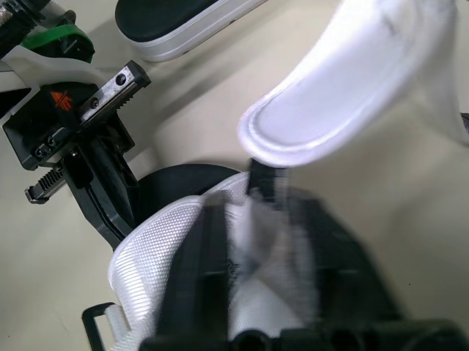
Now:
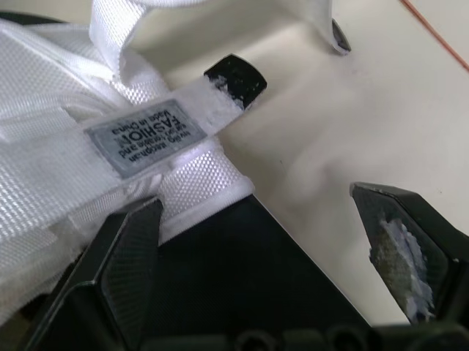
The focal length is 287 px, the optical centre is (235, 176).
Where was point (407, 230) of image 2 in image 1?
on the gripper
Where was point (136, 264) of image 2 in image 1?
on the gripper
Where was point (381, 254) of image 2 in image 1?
on the gripper
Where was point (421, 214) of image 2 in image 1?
on the gripper
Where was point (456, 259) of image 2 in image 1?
on the gripper
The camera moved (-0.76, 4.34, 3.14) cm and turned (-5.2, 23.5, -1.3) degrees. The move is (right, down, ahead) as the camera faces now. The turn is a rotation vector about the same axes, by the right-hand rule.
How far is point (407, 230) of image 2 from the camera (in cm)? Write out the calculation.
In image 1: it moves with the camera, so can't triangulate
Depth by eye ≈ 7.0 cm
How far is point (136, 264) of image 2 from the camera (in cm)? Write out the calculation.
In image 1: it moves with the camera, so can't triangulate
Depth by eye ≈ 7.5 cm
